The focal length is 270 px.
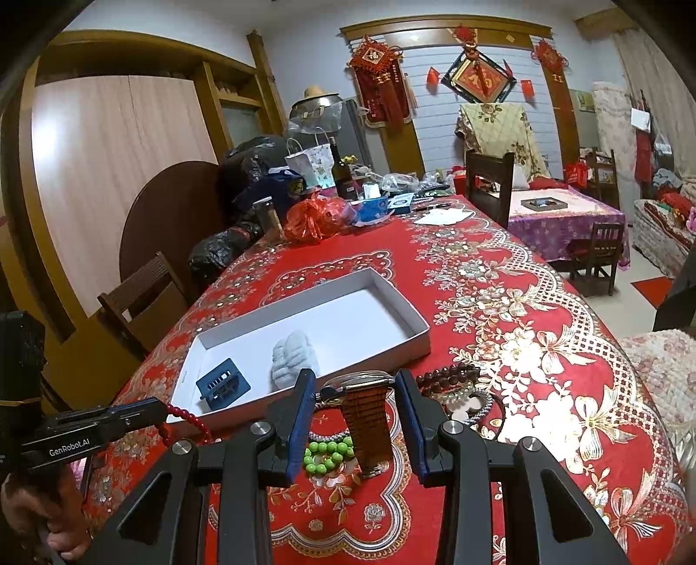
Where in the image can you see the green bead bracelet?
(326,456)

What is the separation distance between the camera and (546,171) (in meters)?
2.106

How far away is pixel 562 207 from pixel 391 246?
1747 millimetres

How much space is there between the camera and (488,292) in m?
0.363

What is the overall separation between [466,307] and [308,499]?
0.304 m

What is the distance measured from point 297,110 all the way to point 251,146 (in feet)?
2.621

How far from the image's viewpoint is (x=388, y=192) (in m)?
1.021

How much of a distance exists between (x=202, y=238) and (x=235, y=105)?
1482mm

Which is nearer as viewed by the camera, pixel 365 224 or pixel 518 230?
pixel 365 224

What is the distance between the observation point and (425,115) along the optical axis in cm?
218.1

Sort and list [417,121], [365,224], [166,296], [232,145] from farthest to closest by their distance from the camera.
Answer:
[417,121], [232,145], [166,296], [365,224]

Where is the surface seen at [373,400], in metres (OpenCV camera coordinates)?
(0.011, 0.043, 0.121)

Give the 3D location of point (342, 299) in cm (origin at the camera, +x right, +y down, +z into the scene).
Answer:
(-1.3, -1.6, 46.0)

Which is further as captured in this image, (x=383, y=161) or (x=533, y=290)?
(x=383, y=161)

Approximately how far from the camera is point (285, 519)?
0.172 meters

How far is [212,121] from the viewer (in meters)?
1.442

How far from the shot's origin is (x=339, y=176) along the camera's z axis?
1001 mm

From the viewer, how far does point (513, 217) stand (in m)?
1.442
